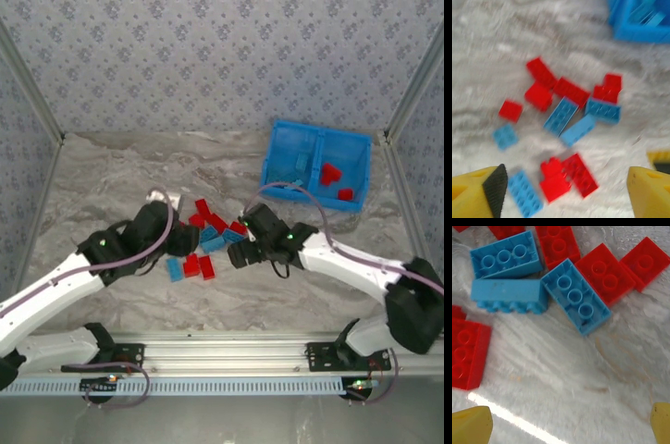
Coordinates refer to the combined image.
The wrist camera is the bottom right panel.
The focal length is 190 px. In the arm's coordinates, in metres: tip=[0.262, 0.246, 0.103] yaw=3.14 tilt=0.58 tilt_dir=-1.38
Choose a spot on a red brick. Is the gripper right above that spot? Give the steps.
Red brick: pixel (607, 274)
Going straight down, the gripper lands at: (582, 390)
Gap right in the picture: about 0.027 m
Gap up in the picture: about 0.102 m
Picture right, in the arm's axes = (cos(yaw), sin(yaw)) = (cos(3.14), sin(3.14)) = (-1.000, 0.002)
Picture up, in the arm's axes = (-sin(yaw), cos(yaw)) = (-0.002, -1.000)
Move = gap right * picture right + gap up * picture up = 0.027 * (-1.000, 0.002) + 0.102 * (-0.002, -1.000) = (-0.027, -0.102) m
Goal = tip + move = (0.262, 0.246) + (-0.027, -0.102) = (0.235, 0.144) m
Length of the move = sqrt((-0.027)^2 + (-0.102)^2) = 0.106 m
Lined up (within 0.02 m)? 0.106 >= 0.02, so no
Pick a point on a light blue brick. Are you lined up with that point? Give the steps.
Light blue brick: pixel (575, 295)
Going straight down, the gripper lands at: (582, 390)
Gap right in the picture: about -0.001 m
Gap up in the picture: about 0.085 m
Picture right, in the arm's axes = (cos(yaw), sin(yaw)) = (cos(3.14), sin(3.14)) = (-1.000, 0.002)
Picture up, in the arm's axes = (-sin(yaw), cos(yaw)) = (-0.002, -1.000)
Move = gap right * picture right + gap up * picture up = -0.001 * (-1.000, 0.002) + 0.085 * (-0.002, -1.000) = (0.001, -0.085) m
Goal = tip + move = (0.262, 0.246) + (0.001, -0.085) = (0.263, 0.161) m
Length of the move = sqrt(0.001^2 + (-0.085)^2) = 0.085 m
Lined up (within 0.02 m)? 0.085 >= 0.02, so no
